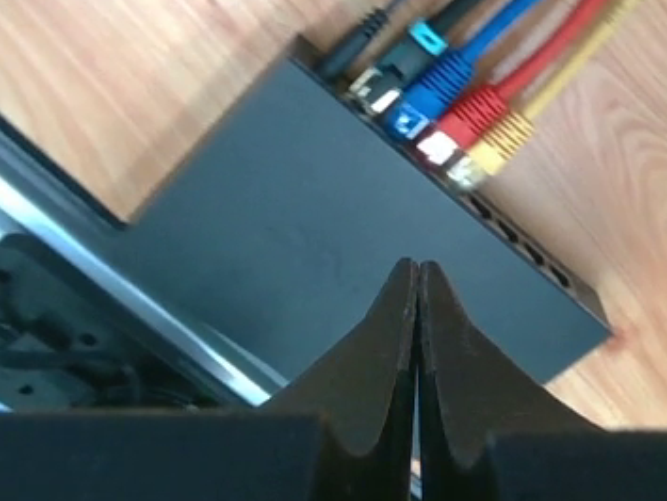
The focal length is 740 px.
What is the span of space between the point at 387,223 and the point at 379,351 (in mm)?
153

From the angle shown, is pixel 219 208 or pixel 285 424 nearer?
pixel 285 424

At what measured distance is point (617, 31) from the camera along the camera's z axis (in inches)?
9.08

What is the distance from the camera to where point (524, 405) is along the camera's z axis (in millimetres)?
80

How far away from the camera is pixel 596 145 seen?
0.26m

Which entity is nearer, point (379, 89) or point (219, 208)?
point (379, 89)

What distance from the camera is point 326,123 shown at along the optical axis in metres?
0.23

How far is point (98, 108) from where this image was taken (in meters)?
0.26

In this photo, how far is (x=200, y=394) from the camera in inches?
12.61

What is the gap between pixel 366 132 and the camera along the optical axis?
0.23 metres

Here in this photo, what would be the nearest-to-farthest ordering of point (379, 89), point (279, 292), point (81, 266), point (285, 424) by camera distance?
point (285, 424), point (379, 89), point (279, 292), point (81, 266)

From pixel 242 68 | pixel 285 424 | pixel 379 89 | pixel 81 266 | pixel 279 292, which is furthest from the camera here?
pixel 81 266

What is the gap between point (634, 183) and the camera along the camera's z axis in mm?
262

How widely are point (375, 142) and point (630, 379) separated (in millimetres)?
169

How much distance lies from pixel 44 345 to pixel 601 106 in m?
0.24

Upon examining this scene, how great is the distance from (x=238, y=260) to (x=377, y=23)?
3.78 inches

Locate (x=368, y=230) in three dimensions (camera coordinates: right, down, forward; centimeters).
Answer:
(1.2, -0.7, 25.3)

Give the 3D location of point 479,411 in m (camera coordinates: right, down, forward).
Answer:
(0.016, 0.017, 0.079)

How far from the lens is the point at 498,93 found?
0.757ft

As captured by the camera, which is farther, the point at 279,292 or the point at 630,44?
the point at 279,292

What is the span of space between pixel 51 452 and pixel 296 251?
22.5 centimetres

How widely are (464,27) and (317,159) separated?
2.56 inches

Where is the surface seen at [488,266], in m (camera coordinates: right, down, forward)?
(0.055, 0.006, 0.258)
